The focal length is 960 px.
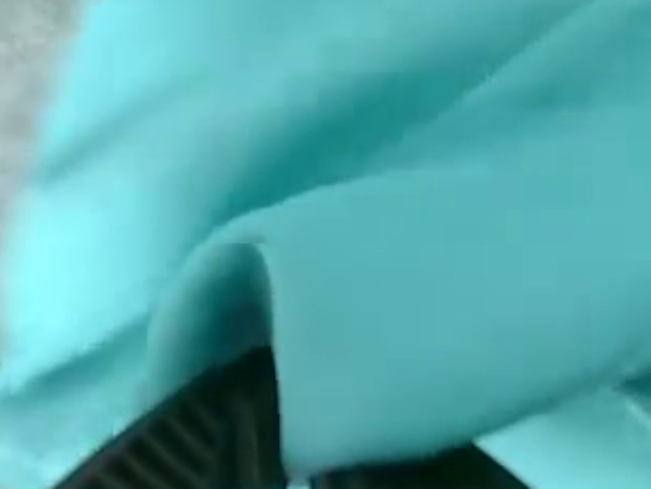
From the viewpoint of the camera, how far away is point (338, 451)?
0.116 metres

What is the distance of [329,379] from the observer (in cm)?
11.8

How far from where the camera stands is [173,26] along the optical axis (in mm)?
155

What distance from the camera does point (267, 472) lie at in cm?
11.7

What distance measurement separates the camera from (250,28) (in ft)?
0.495

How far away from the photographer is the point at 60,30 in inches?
7.69

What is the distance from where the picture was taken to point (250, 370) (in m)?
0.125

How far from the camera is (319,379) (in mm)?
118
